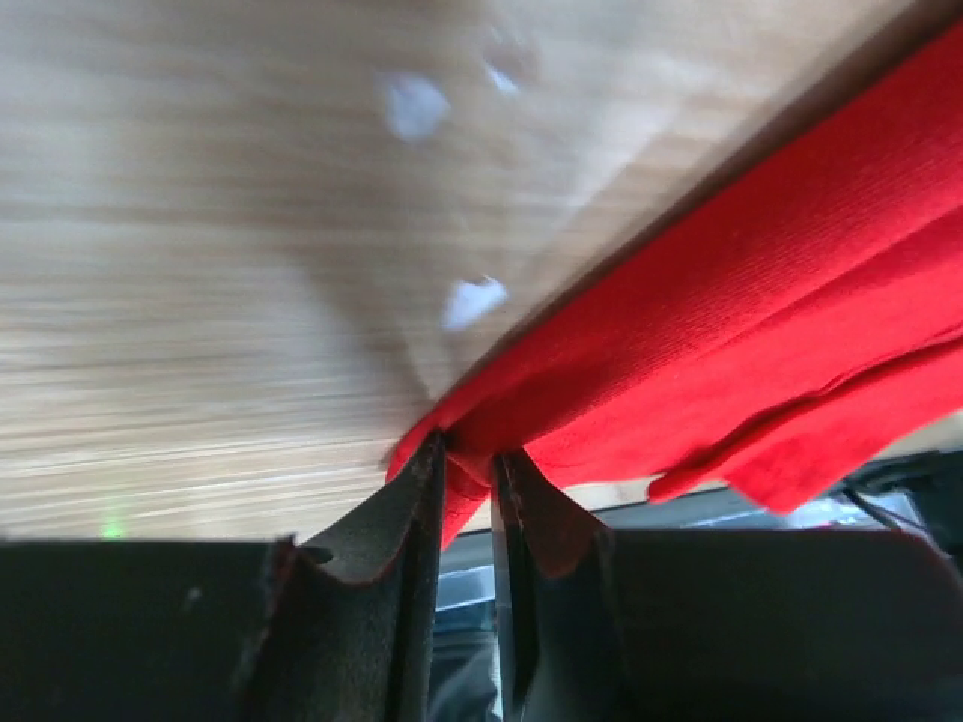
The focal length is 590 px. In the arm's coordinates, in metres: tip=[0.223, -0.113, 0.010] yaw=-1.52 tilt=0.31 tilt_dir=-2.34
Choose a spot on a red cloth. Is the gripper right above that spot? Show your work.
Red cloth: pixel (780, 337)
Spot straight below the gripper: (469, 436)
Offset right in the image ≈ 0.074 m
Offset up in the image ≈ 0.023 m
Image right, in the arm's axes = (cos(yaw), sin(yaw)) = (cos(-1.52), sin(-1.52)) = (0.051, -0.999)
Image up, in the arm's axes = (-sin(yaw), cos(yaw)) = (0.999, 0.051)
Move = offset right * image right + offset up * image up = 0.074 * (0.051, -0.999) + 0.023 * (0.999, 0.051) = (0.027, -0.073) m
Goal = tip + move = (0.223, -0.113) + (0.027, -0.073) = (0.250, -0.186) m
Length of the move = sqrt(0.027^2 + (-0.073)^2) = 0.078 m
Lined up (within 0.02 m)? 0.078 >= 0.02, so no
